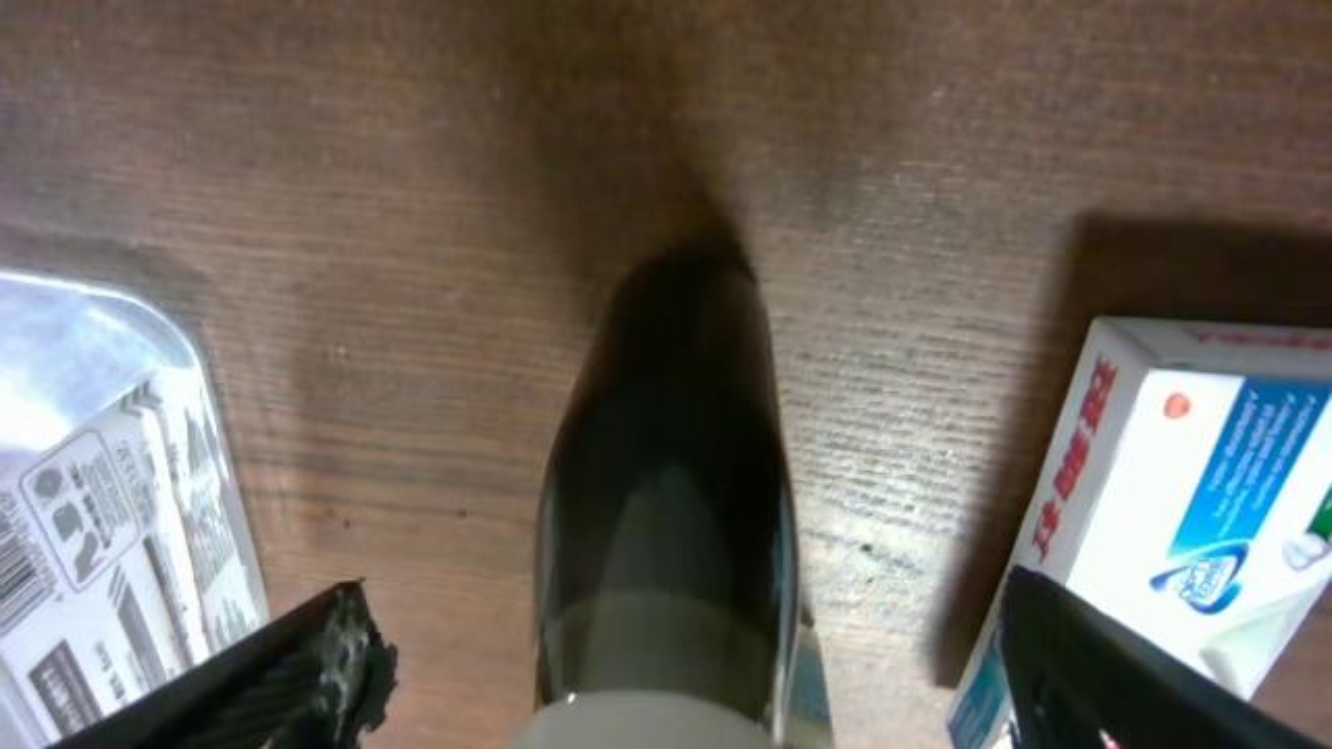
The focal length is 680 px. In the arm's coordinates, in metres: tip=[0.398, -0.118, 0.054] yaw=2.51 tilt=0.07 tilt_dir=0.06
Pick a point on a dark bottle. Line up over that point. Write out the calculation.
Dark bottle: at (671, 500)
Spot straight below the gripper: (677, 397)
Error right in the image ≈ 0.002 m
Error up in the image ≈ 0.023 m, ignoring height (the point only appears below the landing spot because of the viewpoint)
Image right, in the arm's axes = (cos(yaw), sin(yaw)) = (cos(2.51), sin(2.51)) = (-0.807, 0.590)
Image up, in the arm's axes = (-sin(yaw), cos(yaw)) = (-0.590, -0.807)
Move = error right × image right + error up × image up = 0.002 × (-0.807, 0.590) + 0.023 × (-0.590, -0.807) = (-0.015, -0.017) m
New position = tip + move = (0.398, -0.118) + (-0.015, -0.017) = (0.383, -0.135) m
Distance to move = √((-0.015)² + (-0.017)²) = 0.023 m
Lined up before moving (within 0.02 m)? 0.023 ≥ 0.02, so no
